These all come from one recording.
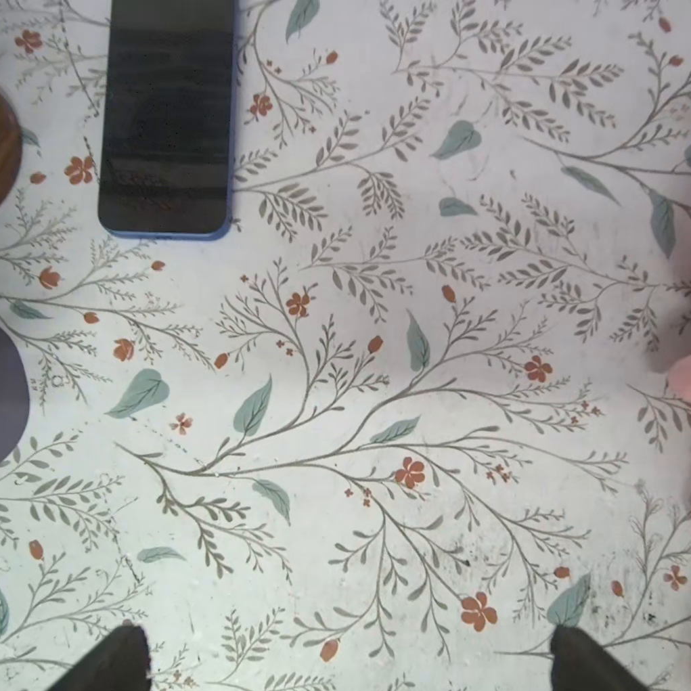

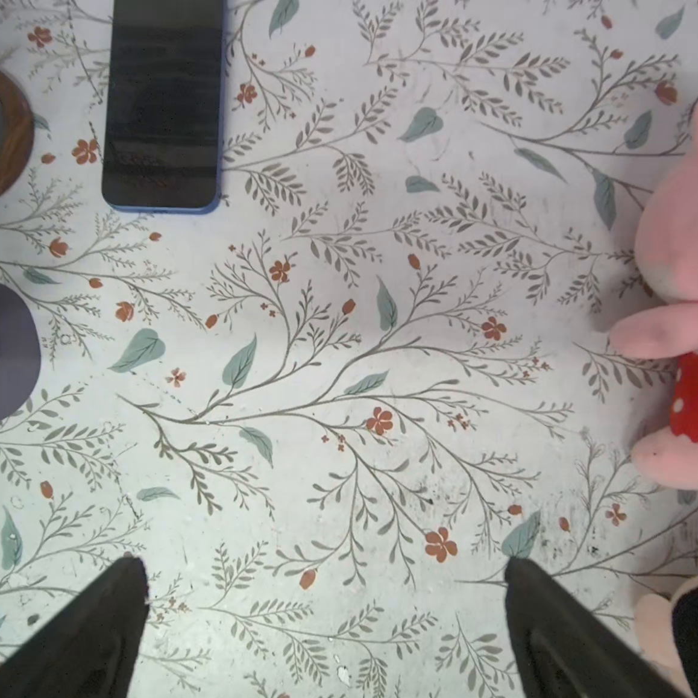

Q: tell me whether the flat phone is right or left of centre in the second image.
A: left
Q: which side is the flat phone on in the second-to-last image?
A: left
